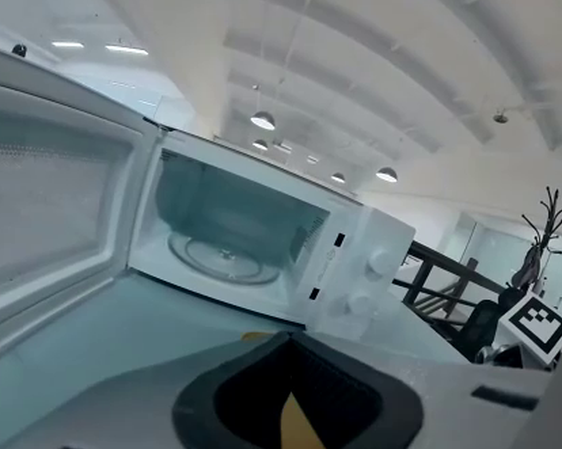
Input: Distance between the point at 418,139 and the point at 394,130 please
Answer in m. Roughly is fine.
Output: around 0.65 m
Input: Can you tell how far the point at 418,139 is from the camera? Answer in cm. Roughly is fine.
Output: around 427 cm
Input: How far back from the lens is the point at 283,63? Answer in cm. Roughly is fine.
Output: around 367 cm
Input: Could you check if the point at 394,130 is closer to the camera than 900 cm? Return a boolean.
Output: true
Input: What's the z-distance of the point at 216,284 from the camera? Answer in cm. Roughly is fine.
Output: around 33 cm
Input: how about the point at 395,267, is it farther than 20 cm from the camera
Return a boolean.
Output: true
